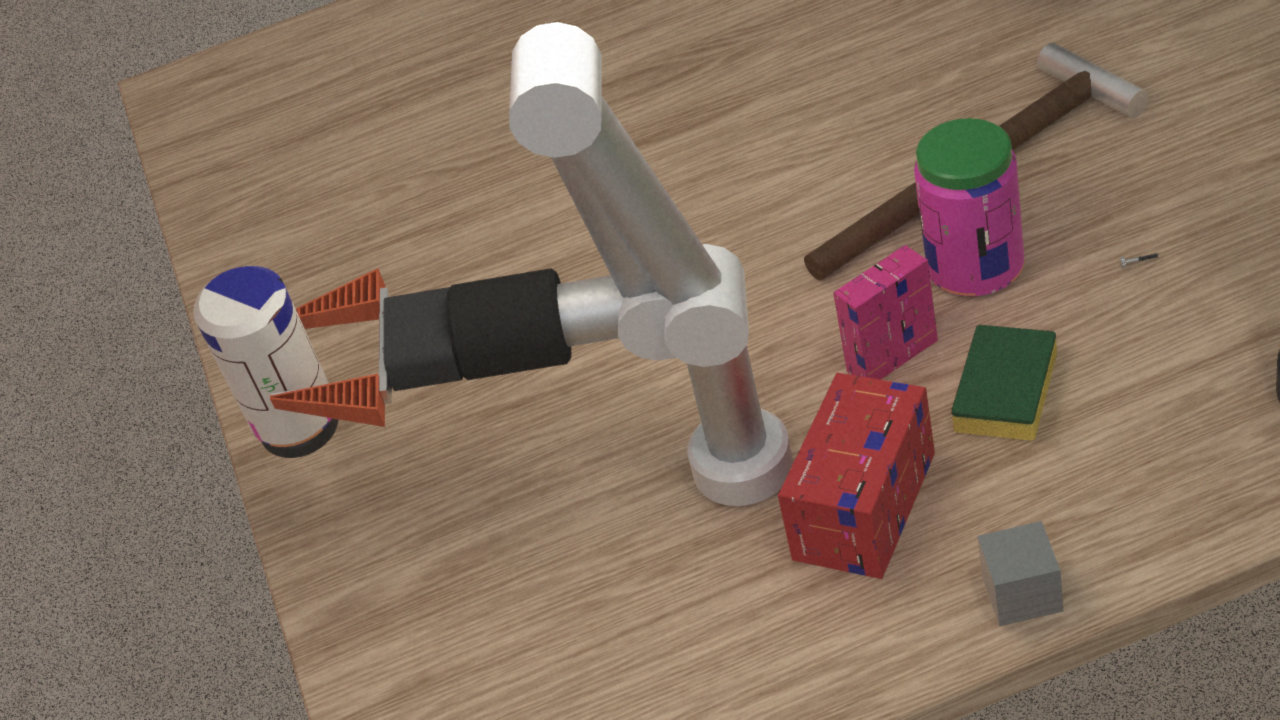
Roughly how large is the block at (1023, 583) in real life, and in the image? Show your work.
Physical size ~ 6.4 cm
Opposite edges: (1010, 528), (1032, 618)
Size in pixels = sqrt((1032 - 1010)**2 + (618 - 528)**2) = 93 px
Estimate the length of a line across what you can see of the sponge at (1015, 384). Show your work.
Physical size ~ 6.6 cm
Opposite edges: (963, 371), (1046, 392)
Size in pixels = sqrt((1046 - 963)**2 + (392 - 371)**2) = 86 px
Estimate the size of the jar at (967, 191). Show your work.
Physical size ~ 14.4 cm
Opposite edges: (960, 119), (978, 295)
Size in pixels = sqrt((978 - 960)**2 + (295 - 119)**2) = 177 px
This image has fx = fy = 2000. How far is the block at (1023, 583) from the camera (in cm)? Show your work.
Distance from the camera = focal length * physical size / size in pixels = 2000 * 6.4 / 93 = 137.6 cm
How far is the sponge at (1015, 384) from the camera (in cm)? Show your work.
Distance from the camera = focal length * physical size / size in pixels = 2000 * 6.6 / 86 = 153.5 cm
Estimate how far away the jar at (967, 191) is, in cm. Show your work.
Distance from the camera = focal length * physical size / size in pixels = 2000 * 14.4 / 177 = 162.7 cm
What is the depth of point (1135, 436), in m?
1.50
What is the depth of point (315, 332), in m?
1.76
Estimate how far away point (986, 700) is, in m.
1.38
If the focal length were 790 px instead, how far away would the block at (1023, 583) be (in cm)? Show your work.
Distance from the camera = focal length * physical size / size in pixels = 790 * 6.4 / 93 = 54.4 cm
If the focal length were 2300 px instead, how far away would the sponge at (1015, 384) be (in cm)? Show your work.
Distance from the camera = focal length * physical size / size in pixels = 2300 * 6.6 / 86 = 176.5 cm
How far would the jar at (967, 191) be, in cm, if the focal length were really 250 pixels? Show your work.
Distance from the camera = focal length * physical size / size in pixels = 250 * 14.4 / 177 = 20.3 cm
